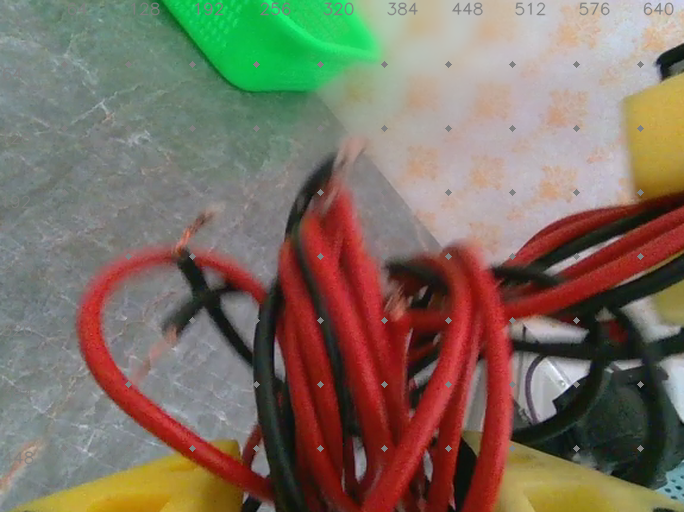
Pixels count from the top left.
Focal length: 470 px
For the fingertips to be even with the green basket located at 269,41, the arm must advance 40.4 cm.
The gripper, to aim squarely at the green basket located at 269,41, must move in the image up.
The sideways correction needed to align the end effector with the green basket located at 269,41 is 7.7 cm left.
